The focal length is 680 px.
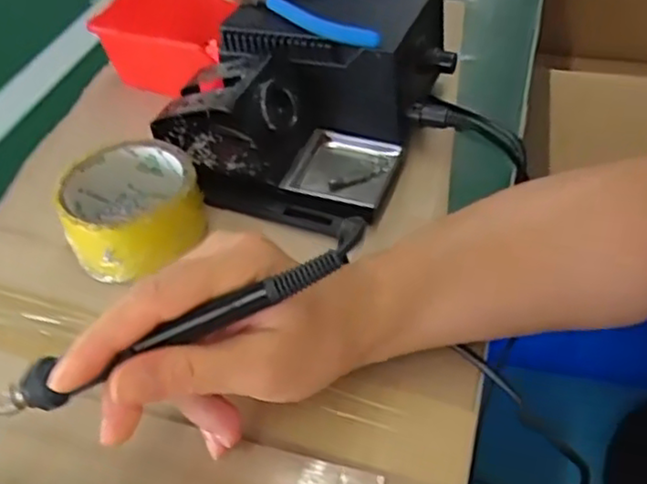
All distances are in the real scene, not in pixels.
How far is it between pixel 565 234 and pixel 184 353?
0.692ft

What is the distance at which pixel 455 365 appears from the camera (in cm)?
37.2

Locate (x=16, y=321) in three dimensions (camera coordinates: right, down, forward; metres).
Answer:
(-0.184, 0.048, 0.407)

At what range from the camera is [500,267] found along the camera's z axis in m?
0.360

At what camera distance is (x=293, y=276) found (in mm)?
286

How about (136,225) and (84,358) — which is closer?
(84,358)

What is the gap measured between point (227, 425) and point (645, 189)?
251 mm

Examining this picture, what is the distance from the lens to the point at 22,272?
1.421 feet

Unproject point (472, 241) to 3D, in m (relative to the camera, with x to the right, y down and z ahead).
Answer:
(0.082, 0.000, 0.375)

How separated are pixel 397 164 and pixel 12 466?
0.304 metres

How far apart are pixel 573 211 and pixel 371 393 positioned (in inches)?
5.77

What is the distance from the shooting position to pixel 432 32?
549 mm

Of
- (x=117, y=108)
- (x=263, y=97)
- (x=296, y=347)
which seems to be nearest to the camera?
(x=296, y=347)

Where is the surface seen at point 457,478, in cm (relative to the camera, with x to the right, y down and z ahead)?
(6.6, 11.6, 32.9)

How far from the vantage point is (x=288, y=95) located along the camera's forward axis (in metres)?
0.462

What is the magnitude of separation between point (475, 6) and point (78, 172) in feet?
1.332

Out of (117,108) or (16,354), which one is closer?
(16,354)

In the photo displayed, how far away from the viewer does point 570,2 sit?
45.09 inches

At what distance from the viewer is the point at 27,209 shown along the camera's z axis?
47.0 centimetres

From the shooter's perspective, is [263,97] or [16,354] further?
[263,97]

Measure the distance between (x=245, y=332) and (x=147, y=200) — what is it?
0.215 m

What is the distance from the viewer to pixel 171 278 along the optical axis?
0.933 ft

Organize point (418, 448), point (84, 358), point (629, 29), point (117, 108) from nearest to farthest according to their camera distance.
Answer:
point (84, 358) < point (418, 448) < point (117, 108) < point (629, 29)
